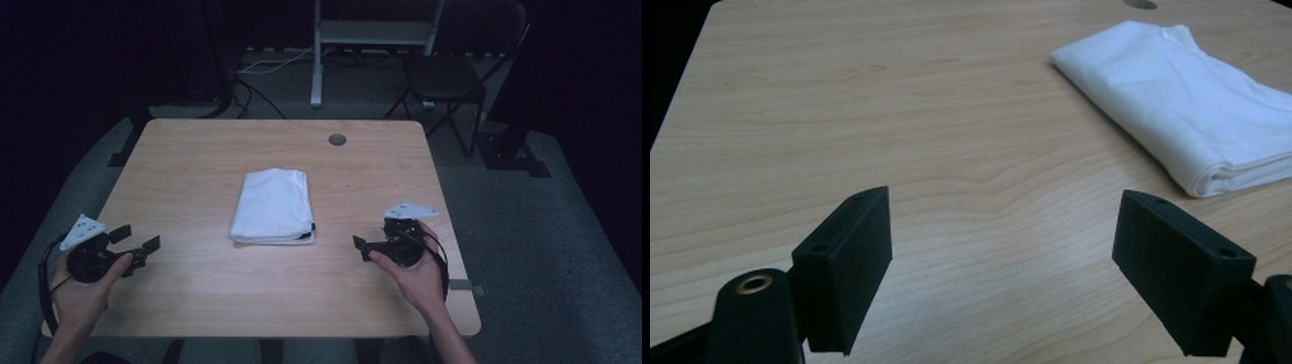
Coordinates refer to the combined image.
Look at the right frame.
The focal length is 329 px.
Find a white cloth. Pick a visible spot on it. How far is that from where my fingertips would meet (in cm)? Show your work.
Where the fingertips would meet: pixel (1001, 201), depth ≈ 11.2 cm
White cloth: pixel (1196, 106), depth ≈ 24.4 cm
Ahead = object depth - fingertip depth = 24.4 - 11.2 = 13.2 cm
Right of the fingertips ≈ 16.0 cm
Down from the fingertips ≈ -6.3 cm
Straight-line distance = √(ahead² + right² + down²) = √(13.2² + 16.0² + (-6.3)²) = 21.7 cm
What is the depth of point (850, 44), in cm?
33.0
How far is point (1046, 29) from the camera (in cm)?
39.0
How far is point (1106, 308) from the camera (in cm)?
16.2
